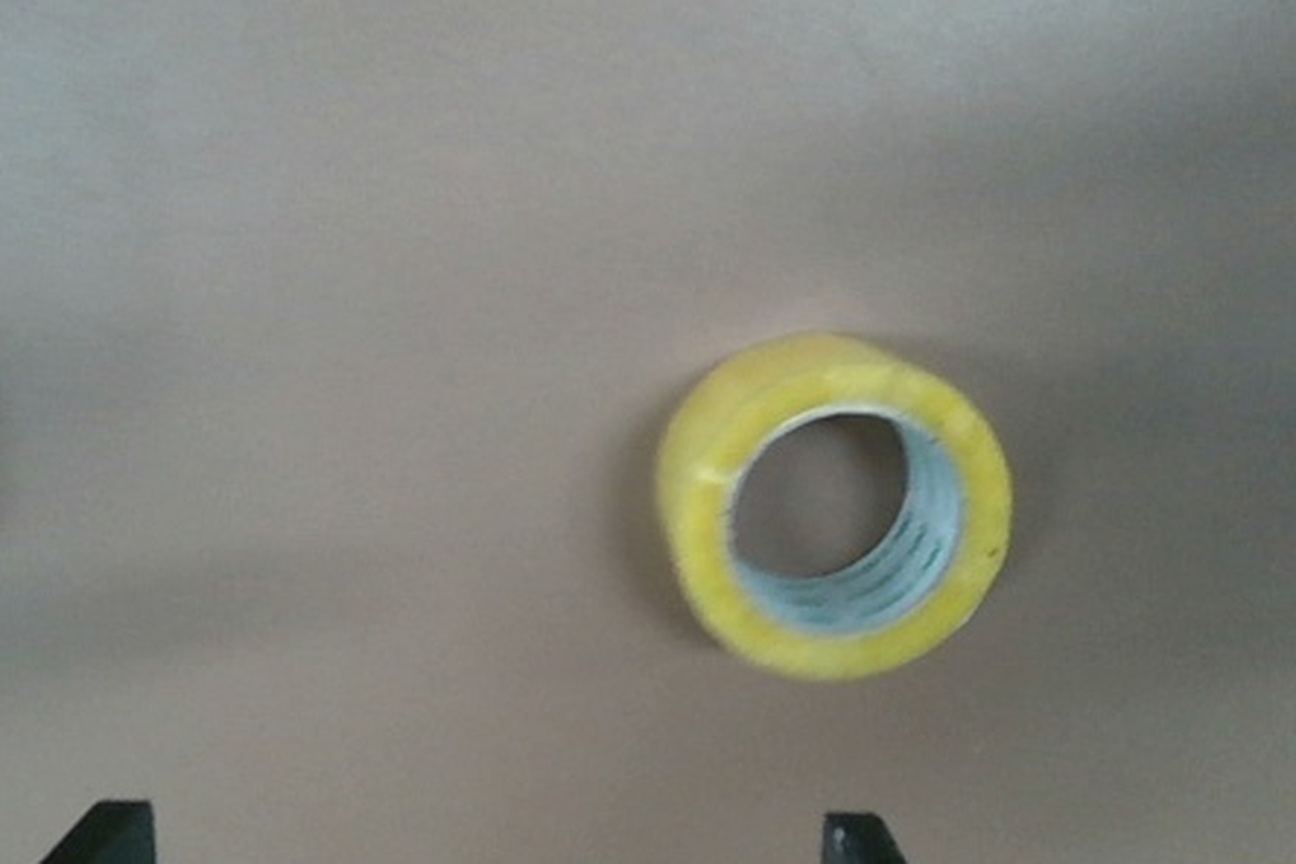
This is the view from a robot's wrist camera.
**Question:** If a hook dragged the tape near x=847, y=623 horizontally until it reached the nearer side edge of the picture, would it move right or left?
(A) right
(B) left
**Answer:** A

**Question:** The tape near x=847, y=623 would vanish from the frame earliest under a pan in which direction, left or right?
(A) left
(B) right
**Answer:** A

